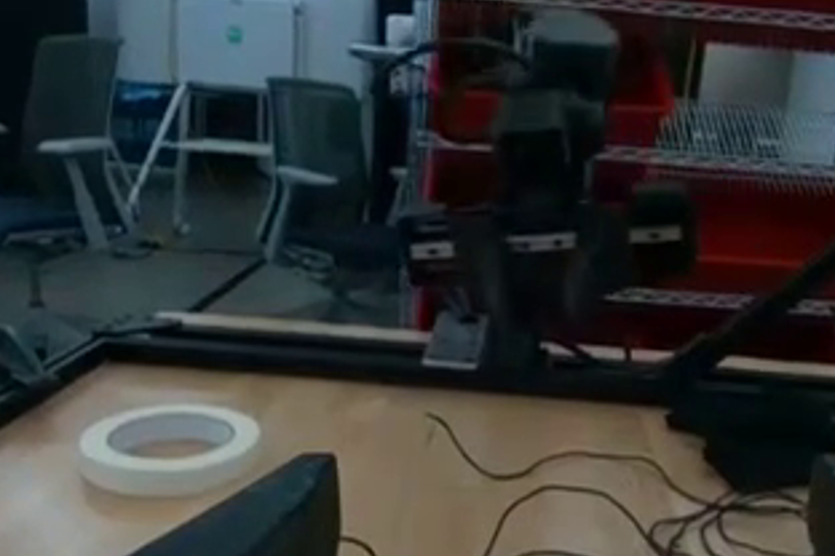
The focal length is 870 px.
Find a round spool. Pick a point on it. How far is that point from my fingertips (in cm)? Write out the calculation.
Where the fingertips would meet: at (590, 499), depth ≈ 11.0 cm
Round spool: at (119, 471), depth ≈ 52.4 cm
Forward = object depth - fingertip depth = 52.4 - 11.0 = 41.4 cm
Right of the fingertips ≈ -24.7 cm
Down from the fingertips ≈ 5.6 cm
Total distance = √(forward² + right² + down²) = √(41.4² + (-24.7)² + 5.6²) = 48.5 cm
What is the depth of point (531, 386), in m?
0.759
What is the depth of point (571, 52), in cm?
55.5
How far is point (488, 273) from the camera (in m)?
0.531
